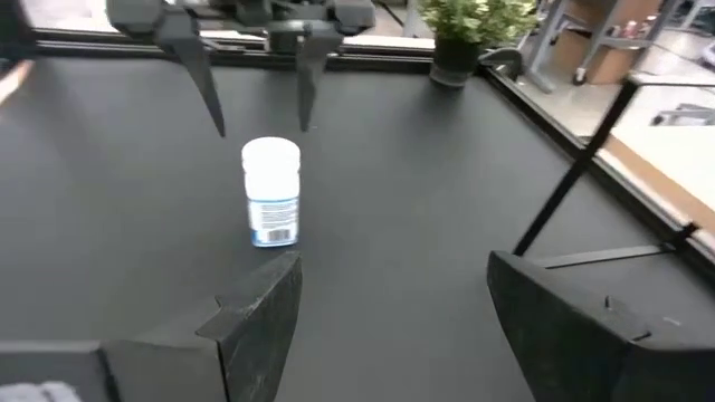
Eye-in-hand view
**Compute the lateral displacement of the white bottle at pixel 272,154 from the center of the fingertips. Report lengths in millimetres. Tell me briefly.**
Approximately 76 mm left.

**Tell me the along-axis distance from the gripper's tips to the white bottle at pixel 272,154. Report lengths in millimetres. Tell me briefly.**
Approximately 169 mm.

